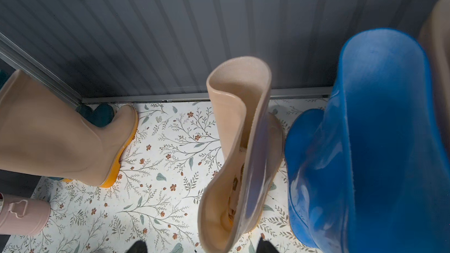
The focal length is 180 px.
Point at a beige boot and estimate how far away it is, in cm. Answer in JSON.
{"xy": [238, 82], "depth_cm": 17.1}
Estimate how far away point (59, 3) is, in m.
0.41
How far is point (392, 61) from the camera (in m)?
0.14
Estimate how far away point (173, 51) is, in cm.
45.1
